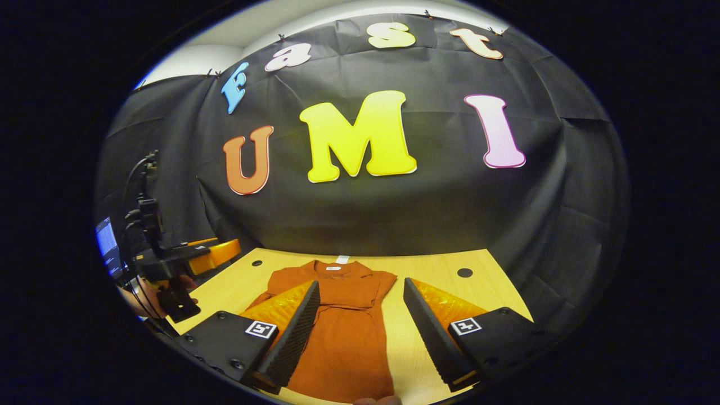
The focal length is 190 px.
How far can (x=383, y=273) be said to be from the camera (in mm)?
558

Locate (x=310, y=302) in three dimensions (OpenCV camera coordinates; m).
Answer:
(-0.038, 0.081, 0.114)

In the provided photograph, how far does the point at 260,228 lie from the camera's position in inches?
28.79

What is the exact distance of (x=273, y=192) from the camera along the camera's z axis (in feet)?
2.087

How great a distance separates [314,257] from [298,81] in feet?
2.778

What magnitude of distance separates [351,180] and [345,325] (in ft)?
1.555

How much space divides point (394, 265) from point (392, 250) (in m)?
0.074

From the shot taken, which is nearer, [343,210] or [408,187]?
[408,187]

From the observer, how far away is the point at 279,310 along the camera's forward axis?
0.091m

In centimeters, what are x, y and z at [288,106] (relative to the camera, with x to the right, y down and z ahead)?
(-27.5, -43.3, 54.6)

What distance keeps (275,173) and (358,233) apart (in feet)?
1.318

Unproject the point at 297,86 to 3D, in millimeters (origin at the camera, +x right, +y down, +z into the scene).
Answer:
(-248, -533, 525)

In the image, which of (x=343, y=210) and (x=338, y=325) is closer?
(x=338, y=325)

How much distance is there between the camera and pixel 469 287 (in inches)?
16.44

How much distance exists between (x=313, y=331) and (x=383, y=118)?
0.698 meters

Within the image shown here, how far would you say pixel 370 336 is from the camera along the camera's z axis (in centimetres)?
30.9

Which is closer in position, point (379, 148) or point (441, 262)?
point (379, 148)

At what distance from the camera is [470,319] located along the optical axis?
0.214ft

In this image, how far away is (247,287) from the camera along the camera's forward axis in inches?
20.32

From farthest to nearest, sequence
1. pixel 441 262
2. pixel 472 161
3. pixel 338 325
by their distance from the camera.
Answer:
pixel 441 262, pixel 472 161, pixel 338 325

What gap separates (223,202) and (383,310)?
87.4 cm

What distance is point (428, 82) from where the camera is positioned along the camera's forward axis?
44.5 cm

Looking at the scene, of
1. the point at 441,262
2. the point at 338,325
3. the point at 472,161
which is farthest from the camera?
the point at 441,262
